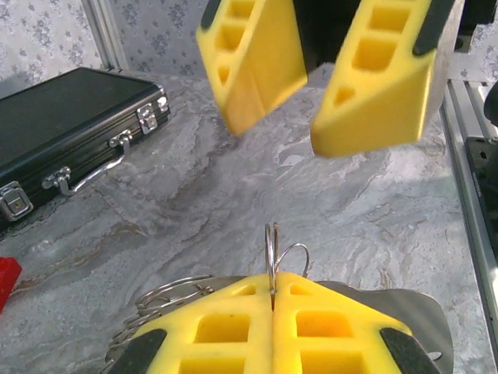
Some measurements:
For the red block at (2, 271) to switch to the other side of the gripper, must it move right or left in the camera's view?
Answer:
right
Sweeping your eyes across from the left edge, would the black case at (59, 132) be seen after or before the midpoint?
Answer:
before
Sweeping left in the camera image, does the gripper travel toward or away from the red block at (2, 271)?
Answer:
toward
